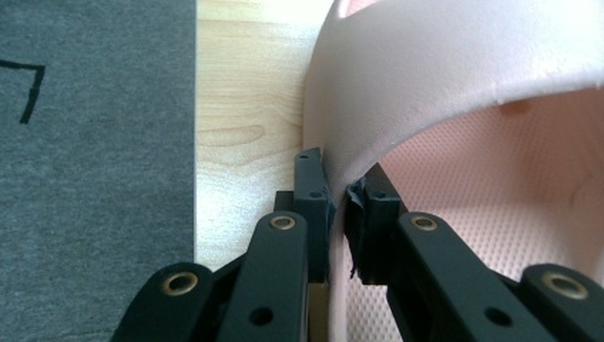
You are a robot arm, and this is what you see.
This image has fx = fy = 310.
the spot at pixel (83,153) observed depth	74 cm
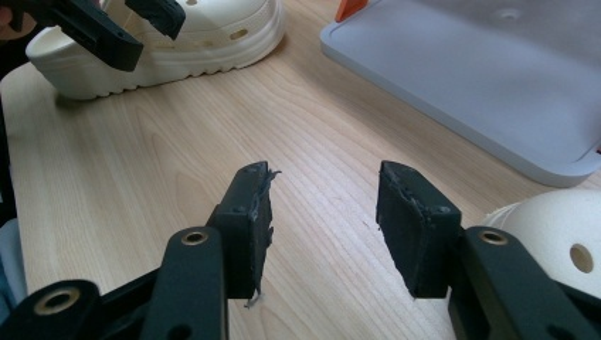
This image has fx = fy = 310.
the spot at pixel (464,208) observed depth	19 cm
